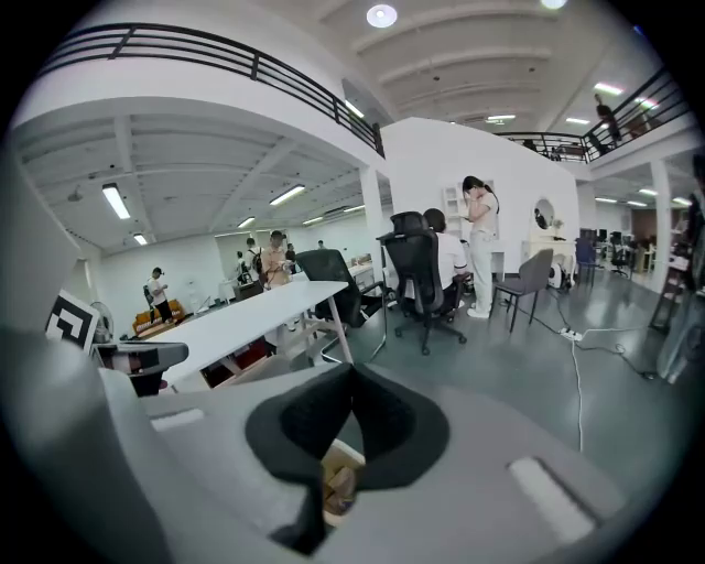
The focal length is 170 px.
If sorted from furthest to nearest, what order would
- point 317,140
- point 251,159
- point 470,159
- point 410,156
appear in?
point 410,156 → point 470,159 → point 251,159 → point 317,140

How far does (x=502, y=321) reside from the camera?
4.867 feet

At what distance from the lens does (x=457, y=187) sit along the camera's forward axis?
2.68m

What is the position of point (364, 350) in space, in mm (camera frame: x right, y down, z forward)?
(117, 682, 1538)

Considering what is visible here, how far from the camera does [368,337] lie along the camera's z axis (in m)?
1.75

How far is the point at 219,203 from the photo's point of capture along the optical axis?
3136 mm

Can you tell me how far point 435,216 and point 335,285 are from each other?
3.269 feet

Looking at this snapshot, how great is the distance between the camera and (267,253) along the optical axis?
256.4 cm

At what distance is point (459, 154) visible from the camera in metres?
2.50

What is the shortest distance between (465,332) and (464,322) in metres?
0.21

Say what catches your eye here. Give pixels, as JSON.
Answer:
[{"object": "trash", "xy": [337, 485]}]

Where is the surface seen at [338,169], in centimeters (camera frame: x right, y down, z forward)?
(-28.8, -242.3, 322.2)

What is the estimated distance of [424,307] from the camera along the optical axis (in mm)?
1265

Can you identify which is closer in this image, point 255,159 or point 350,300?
point 350,300

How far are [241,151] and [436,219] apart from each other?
8.893ft

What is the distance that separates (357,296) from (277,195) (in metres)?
3.98

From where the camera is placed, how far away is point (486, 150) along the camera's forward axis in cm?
219.5

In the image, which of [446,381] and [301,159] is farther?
[301,159]
